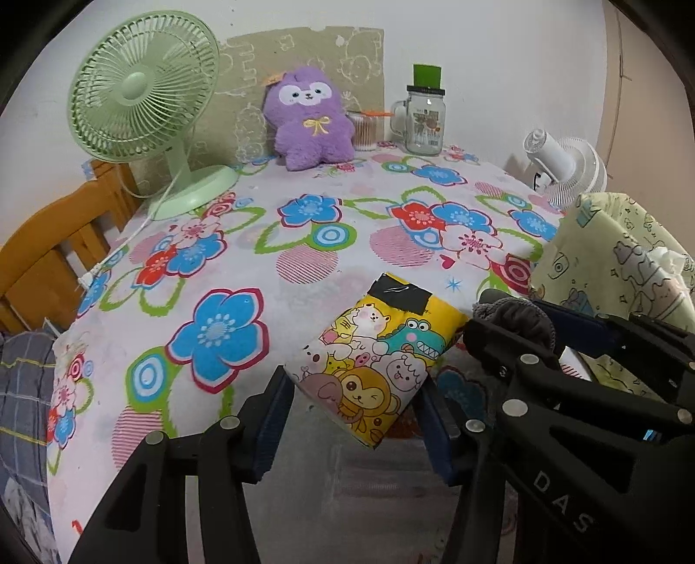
Q1. Give me the depth of the spot at pixel (362, 428). Give it in cm.
A1. Around 9.0 centimeters

Q2. depth of the spot at pixel (134, 309)
Give it in cm.
A2. Around 19.7 centimeters

Q3. Estimate the distance between the camera and the spot at pixel (306, 327). Give it in cm.
A3. Around 18.0 centimeters

Q4. Would you say the spot at pixel (299, 323) is behind the spot at pixel (420, 519), depth-wise, from the camera's view? Answer yes or no.
A4. Yes

